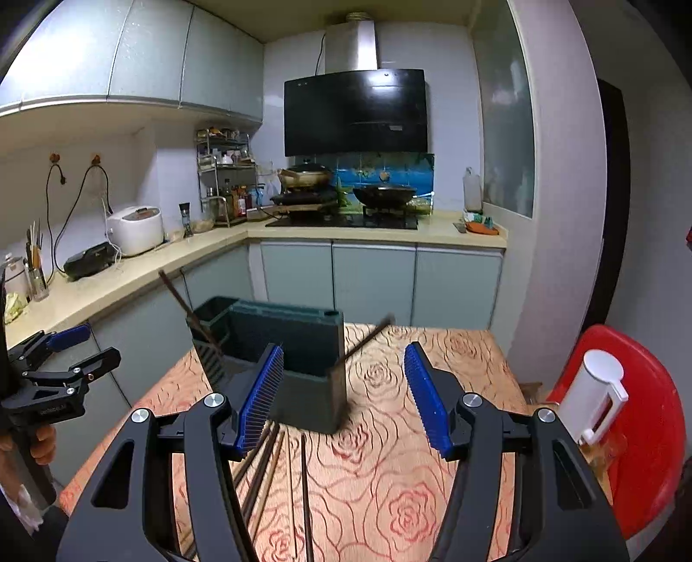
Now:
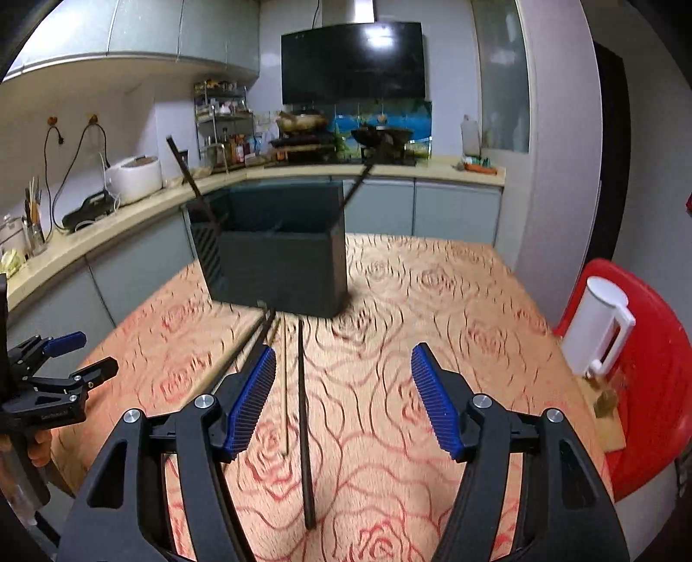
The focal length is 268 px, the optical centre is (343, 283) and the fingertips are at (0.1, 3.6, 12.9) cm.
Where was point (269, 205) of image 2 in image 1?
[270, 329]
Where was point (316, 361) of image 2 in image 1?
[318, 478]
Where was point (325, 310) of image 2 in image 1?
[326, 428]
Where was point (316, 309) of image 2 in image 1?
[317, 427]
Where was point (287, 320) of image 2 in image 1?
[290, 434]
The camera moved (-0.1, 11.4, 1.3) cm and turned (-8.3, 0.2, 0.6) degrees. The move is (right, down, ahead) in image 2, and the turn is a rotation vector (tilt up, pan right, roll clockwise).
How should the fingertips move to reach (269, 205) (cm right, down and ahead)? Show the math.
Same point in image 1: (270, 329)
Lens distortion: too large to triangulate
Depth ≈ 32.1 cm
Right of the camera ≈ -9.4 cm
Down from the camera ≈ -10.0 cm
Offset = (right, down, depth) − fingertips = (-9.4, -10.0, 32.1) − (0.1, 3.6, 12.9) = (-9.5, -13.6, 19.2) cm
Would the fingertips close on that exact spot? no
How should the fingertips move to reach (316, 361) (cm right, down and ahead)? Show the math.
Same point in image 1: (318, 478)
Lens distortion: too large to triangulate
Depth ≈ 27.7 cm
Right of the camera ≈ -2.9 cm
Down from the camera ≈ 8.3 cm
Offset = (right, down, depth) − fingertips = (-2.9, 8.3, 27.7) − (0.1, 3.6, 12.9) = (-3.0, 4.7, 14.8) cm
Would the fingertips close on that exact spot? no
